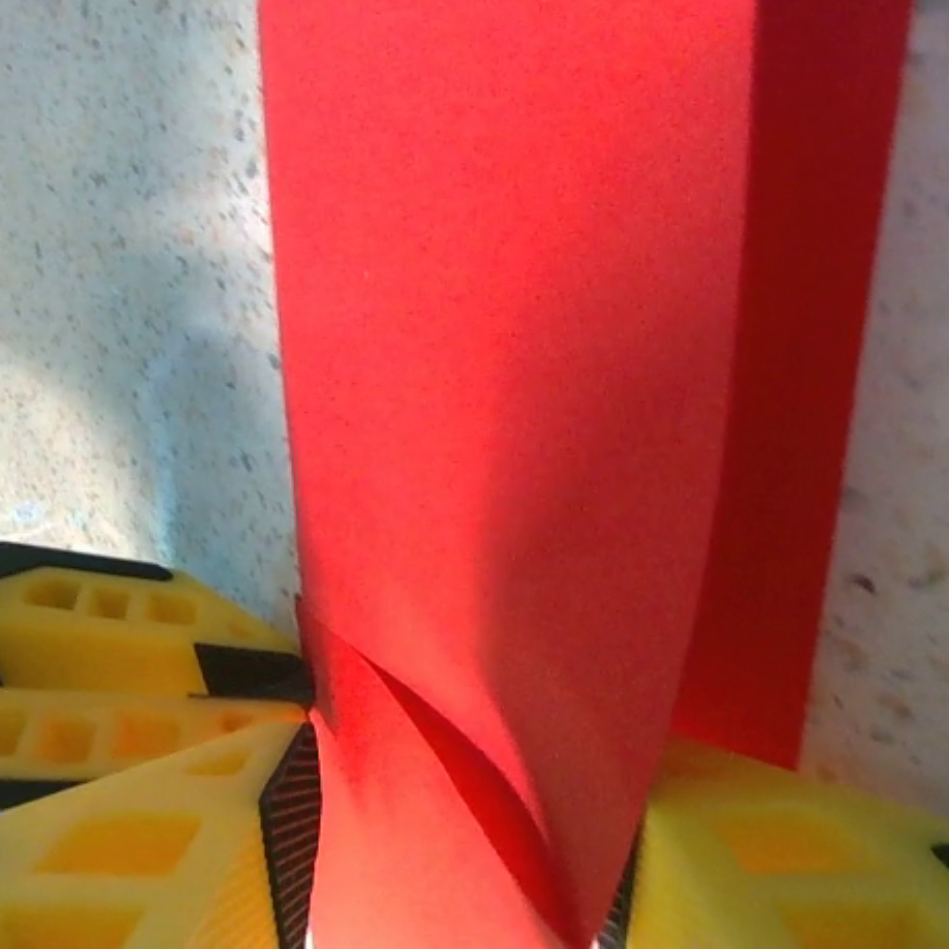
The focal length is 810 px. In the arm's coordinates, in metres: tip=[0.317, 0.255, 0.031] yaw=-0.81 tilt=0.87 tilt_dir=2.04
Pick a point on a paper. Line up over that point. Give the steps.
Paper: pixel (497, 371)
Going straight down, the gripper lands at: (517, 725)
Offset right in the picture ~ -0.006 m
Offset up in the picture ~ 0.043 m
Picture right, in the arm's axes = (cos(yaw), sin(yaw)) = (cos(-0.81), sin(-0.81)) = (0.689, -0.724)
Picture up, in the arm's axes = (-sin(yaw), cos(yaw)) = (0.724, 0.689)
Move = offset right * picture right + offset up * picture up = -0.006 * (0.689, -0.724) + 0.043 * (0.724, 0.689) = (0.027, 0.034) m
Target = tip + move = (0.317, 0.255) + (0.027, 0.034) = (0.344, 0.289) m
Distance to move = sqrt(0.027**2 + 0.034**2) = 0.043 m
Lined up already (within 0.02 m)? 0.043 >= 0.02, so no
